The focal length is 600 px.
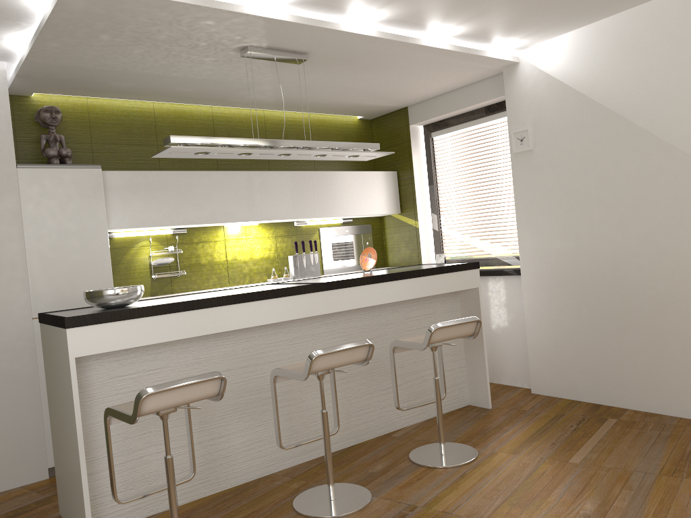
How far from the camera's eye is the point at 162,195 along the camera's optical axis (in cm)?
463

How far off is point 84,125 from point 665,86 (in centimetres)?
416

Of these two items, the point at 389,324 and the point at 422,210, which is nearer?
the point at 389,324

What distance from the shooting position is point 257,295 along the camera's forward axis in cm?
342

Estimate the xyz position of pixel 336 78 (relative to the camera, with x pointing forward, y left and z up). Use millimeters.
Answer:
(4704, 72, 1419)

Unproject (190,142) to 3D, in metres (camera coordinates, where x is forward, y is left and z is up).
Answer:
(3.52, 0.91, 0.68)

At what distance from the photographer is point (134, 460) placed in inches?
125

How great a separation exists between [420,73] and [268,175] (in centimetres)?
154

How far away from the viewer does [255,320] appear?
3.41 m

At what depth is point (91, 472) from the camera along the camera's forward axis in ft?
9.99

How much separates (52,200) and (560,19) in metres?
3.67

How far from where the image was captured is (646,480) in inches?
121

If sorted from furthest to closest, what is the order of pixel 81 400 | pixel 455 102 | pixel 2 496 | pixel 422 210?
pixel 422 210 > pixel 455 102 > pixel 2 496 > pixel 81 400

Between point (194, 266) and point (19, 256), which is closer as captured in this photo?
point (19, 256)

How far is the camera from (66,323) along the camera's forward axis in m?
2.81

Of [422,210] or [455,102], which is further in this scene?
[422,210]

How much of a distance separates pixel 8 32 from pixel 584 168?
386 centimetres

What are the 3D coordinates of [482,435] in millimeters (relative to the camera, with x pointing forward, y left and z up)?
(4000, -918, -1179)

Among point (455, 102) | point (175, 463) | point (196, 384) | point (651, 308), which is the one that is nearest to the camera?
point (196, 384)

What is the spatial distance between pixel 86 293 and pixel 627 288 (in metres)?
3.50

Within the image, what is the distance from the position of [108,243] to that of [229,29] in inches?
69.5

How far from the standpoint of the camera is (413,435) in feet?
13.6

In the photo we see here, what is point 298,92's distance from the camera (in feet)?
16.5
